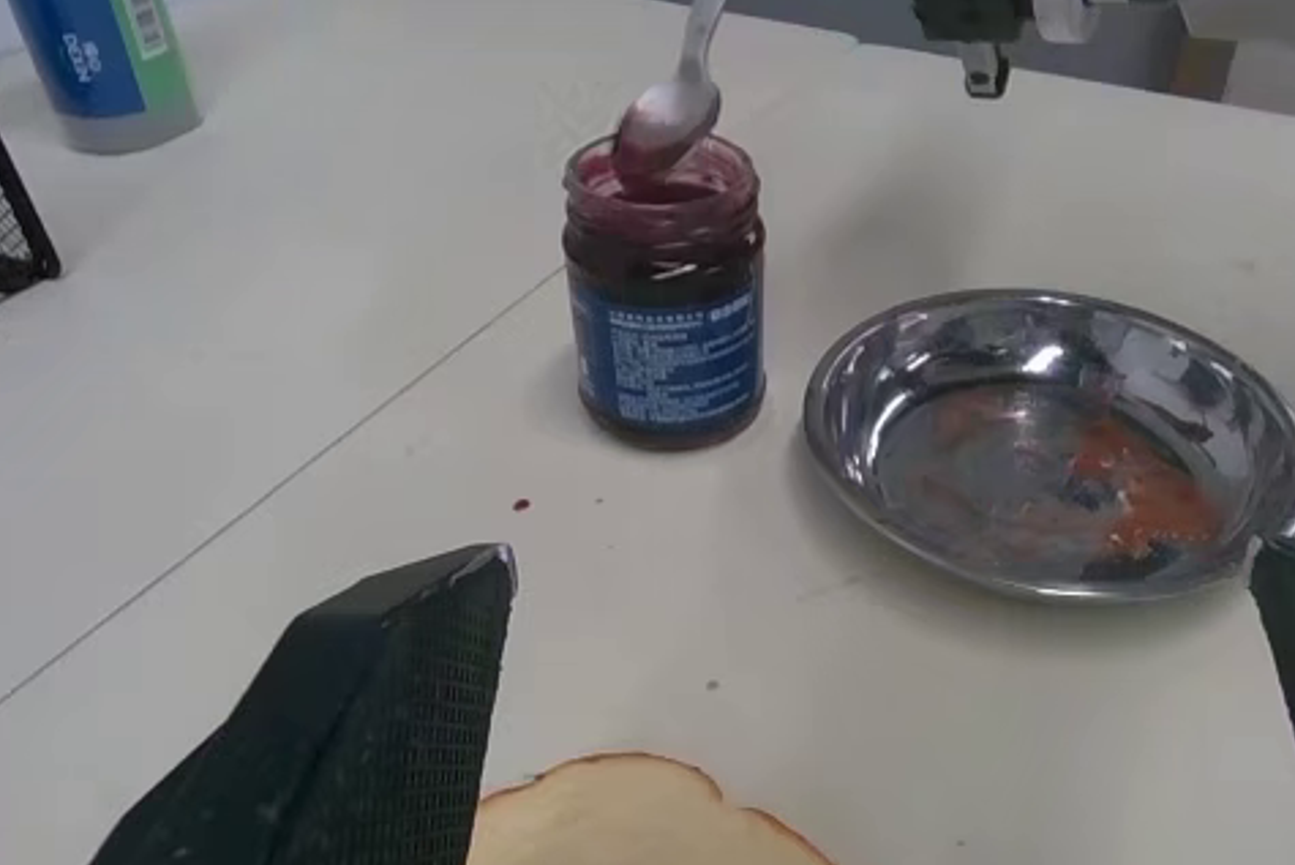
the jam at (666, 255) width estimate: 0.053 m
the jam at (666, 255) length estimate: 0.078 m
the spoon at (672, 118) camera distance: 0.284 m
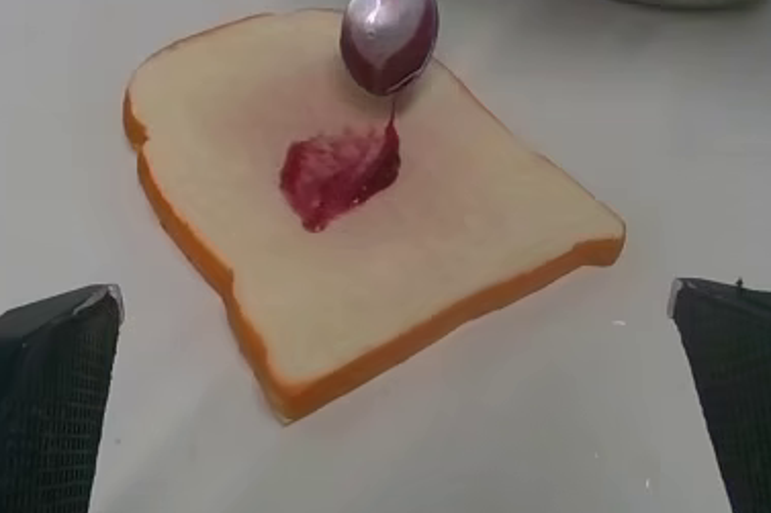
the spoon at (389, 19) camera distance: 0.230 m
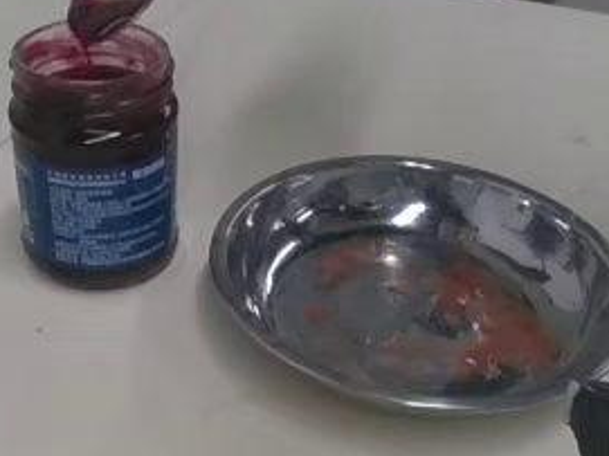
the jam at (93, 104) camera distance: 0.273 m
